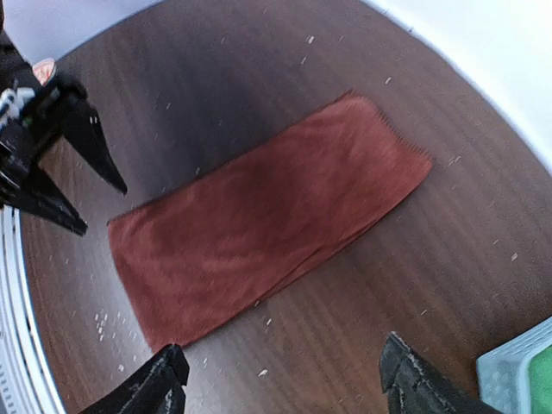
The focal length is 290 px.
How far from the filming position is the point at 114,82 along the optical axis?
1.318ft

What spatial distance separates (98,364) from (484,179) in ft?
1.601

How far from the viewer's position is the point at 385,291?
0.256m

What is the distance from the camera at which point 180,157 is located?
32.9cm

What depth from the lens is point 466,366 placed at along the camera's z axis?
218 mm

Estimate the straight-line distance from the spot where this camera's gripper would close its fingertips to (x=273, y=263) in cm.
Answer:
17.4

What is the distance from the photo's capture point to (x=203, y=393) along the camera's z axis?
229mm

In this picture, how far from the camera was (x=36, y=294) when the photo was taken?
0.892ft

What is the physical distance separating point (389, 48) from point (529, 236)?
334 mm

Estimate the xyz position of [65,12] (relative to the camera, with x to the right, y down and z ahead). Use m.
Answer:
(-0.488, -0.439, 0.438)

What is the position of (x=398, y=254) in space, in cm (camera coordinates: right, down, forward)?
(11.7, 4.9, 26.9)

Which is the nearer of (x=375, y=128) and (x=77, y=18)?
(x=375, y=128)

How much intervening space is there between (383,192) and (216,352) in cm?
22.3

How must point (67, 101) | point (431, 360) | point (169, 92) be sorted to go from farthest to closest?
point (169, 92), point (431, 360), point (67, 101)

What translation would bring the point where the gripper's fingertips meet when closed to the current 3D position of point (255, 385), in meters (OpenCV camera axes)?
(-0.024, 0.109, 0.139)

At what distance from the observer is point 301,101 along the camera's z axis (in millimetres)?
350

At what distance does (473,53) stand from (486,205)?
26.3cm

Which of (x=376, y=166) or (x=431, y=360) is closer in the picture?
(x=431, y=360)

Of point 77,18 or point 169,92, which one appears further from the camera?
point 77,18

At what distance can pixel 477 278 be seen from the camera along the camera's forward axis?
0.825 ft

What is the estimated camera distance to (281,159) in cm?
30.8

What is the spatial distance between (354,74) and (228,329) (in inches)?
13.75

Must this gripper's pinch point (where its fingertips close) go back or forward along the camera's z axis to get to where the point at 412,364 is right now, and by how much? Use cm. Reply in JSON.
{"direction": "back", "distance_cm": 2.1}

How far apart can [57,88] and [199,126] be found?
0.672ft

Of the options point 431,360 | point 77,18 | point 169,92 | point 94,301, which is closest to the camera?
point 431,360

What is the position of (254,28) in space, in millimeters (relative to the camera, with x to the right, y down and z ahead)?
(-44, -294, 424)

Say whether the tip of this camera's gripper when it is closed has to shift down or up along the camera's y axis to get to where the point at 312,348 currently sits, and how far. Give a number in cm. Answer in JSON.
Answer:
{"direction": "down", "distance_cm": 7.5}
